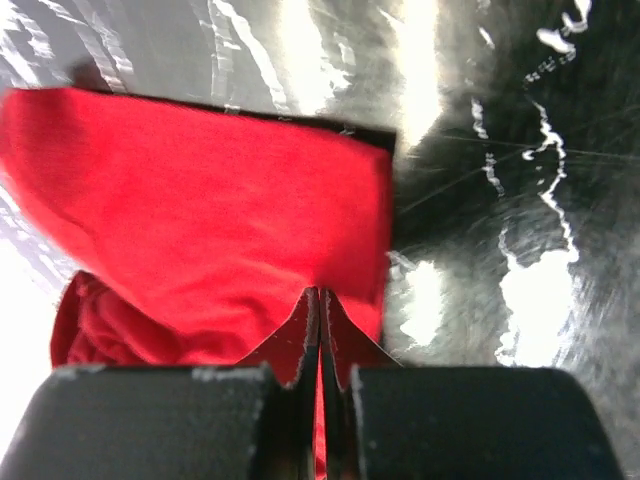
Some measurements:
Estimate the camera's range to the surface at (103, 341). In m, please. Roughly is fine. Somewhere near 0.27 metres.
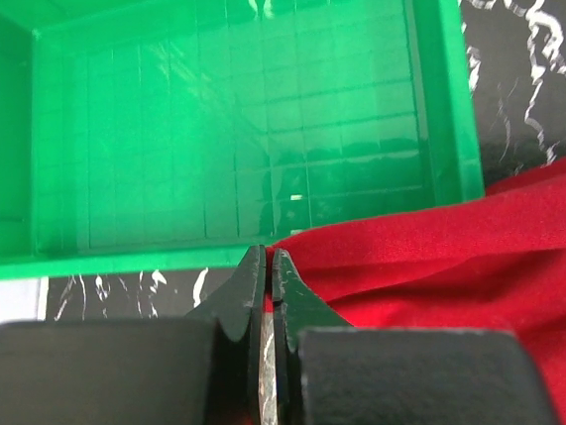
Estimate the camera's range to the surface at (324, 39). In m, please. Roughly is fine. Somewhere near 0.29 metres.
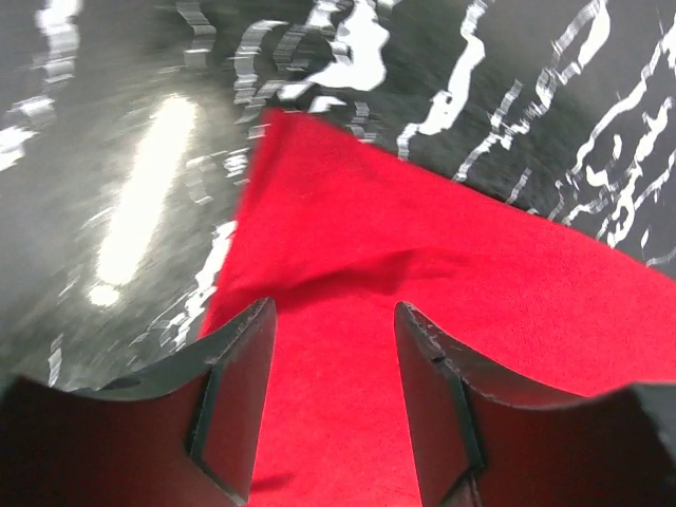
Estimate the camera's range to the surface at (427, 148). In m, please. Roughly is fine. Somewhere near 0.22 metres.
